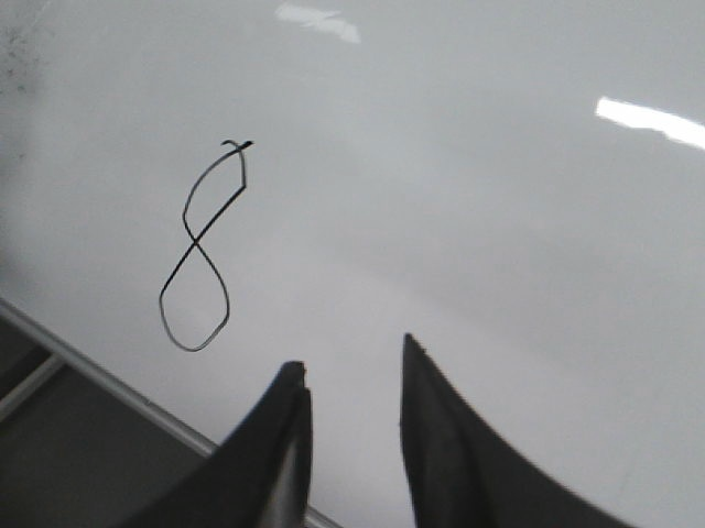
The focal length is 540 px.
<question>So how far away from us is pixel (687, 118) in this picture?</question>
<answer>Around 279 mm.</answer>
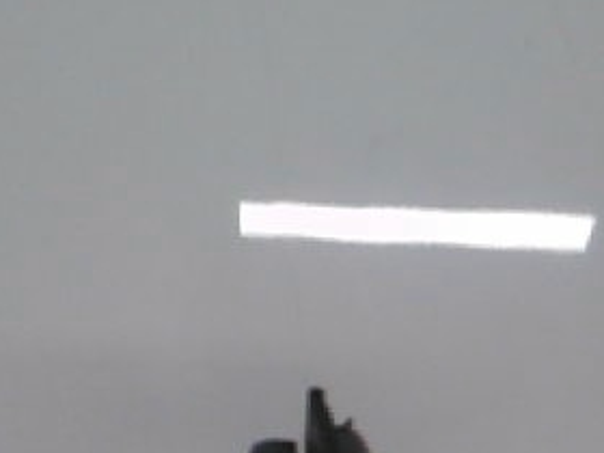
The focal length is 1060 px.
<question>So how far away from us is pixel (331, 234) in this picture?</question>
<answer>Around 327 mm.</answer>
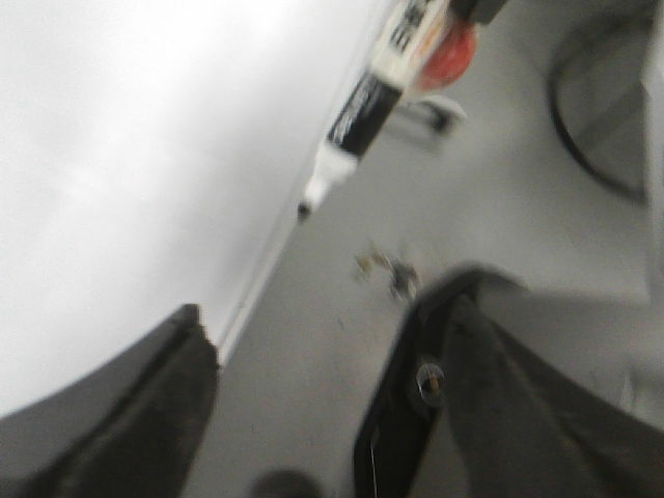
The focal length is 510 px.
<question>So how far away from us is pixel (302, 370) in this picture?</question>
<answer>Around 1069 mm.</answer>
